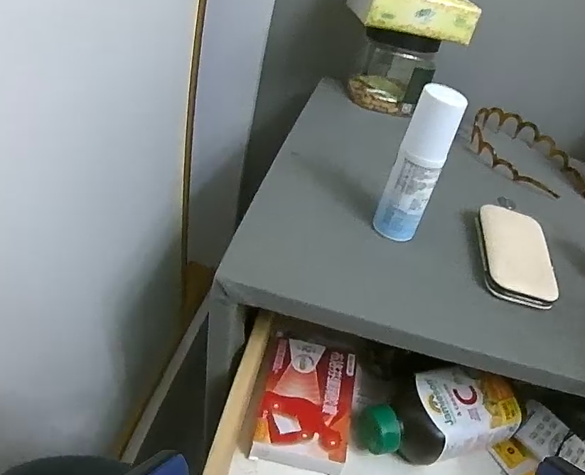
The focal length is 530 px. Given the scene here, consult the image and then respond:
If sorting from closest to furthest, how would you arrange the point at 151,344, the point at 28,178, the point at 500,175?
the point at 28,178
the point at 500,175
the point at 151,344

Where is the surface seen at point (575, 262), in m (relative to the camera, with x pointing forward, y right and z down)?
(0.457, 0.263, 0.015)

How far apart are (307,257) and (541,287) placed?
19.1 centimetres

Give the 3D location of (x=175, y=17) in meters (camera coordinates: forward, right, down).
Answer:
(0.471, -0.113, -0.210)

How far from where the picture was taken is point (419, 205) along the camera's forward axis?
0.41m

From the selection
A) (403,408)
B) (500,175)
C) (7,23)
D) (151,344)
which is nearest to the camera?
(7,23)

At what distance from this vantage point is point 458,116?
35.8 centimetres

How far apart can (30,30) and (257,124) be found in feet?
1.59

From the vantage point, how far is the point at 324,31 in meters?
0.66

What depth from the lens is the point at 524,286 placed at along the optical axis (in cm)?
39.8

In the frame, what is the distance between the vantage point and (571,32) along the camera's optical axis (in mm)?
561

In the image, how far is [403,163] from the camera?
0.40 meters

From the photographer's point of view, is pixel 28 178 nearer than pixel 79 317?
Yes

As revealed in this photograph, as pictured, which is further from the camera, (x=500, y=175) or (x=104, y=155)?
(x=500, y=175)

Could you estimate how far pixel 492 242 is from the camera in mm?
430

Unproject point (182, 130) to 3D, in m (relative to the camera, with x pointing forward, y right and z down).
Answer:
(0.597, -0.125, -0.123)

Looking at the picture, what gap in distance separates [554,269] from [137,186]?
404mm

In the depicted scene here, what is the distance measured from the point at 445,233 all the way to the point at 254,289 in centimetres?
18.3

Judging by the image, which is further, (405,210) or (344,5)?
(344,5)

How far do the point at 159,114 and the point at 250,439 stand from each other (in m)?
0.32

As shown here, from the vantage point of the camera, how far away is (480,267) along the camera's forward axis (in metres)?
0.43

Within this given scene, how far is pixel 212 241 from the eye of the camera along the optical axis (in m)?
0.76

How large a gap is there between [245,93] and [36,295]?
409 millimetres
